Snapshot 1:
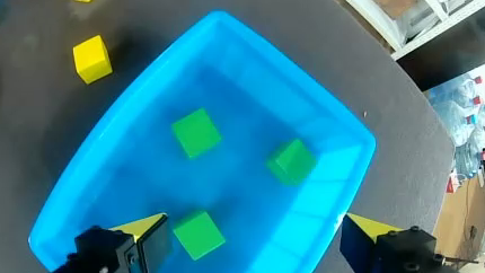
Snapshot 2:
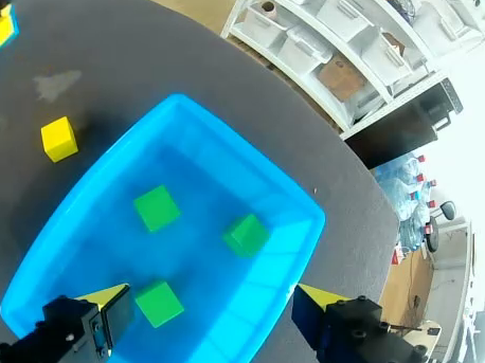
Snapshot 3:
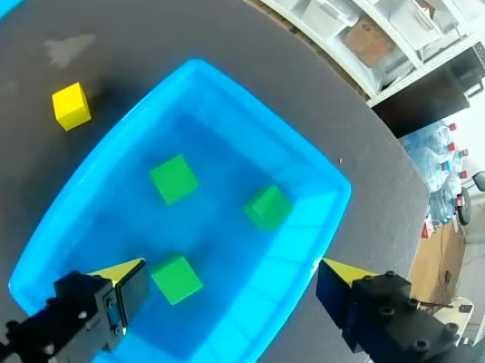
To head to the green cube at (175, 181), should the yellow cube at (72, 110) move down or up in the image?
down

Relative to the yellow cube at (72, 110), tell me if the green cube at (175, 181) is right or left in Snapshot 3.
right

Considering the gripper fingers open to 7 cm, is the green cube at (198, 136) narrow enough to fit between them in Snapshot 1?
yes

